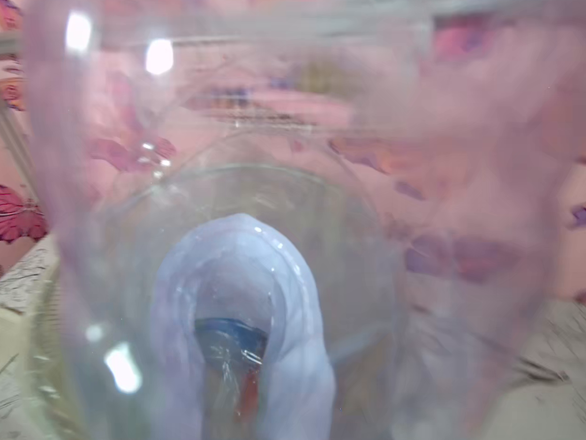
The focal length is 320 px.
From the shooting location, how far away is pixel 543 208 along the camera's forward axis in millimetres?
474

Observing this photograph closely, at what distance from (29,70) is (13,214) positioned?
1.309 feet

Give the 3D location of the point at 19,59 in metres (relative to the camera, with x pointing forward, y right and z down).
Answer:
(0.500, -0.516, -0.282)

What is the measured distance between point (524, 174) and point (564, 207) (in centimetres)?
9.0

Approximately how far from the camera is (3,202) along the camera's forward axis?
2.041 feet

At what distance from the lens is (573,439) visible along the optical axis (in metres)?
0.430

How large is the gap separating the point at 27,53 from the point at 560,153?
0.767 meters

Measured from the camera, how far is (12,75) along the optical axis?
52.6cm

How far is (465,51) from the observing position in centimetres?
37.7

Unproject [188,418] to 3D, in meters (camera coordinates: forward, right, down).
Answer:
(0.102, -0.035, 0.060)

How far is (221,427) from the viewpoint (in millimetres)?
104

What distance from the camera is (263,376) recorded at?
83 millimetres

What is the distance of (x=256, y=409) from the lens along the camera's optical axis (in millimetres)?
76

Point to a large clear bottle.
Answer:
[278, 219]
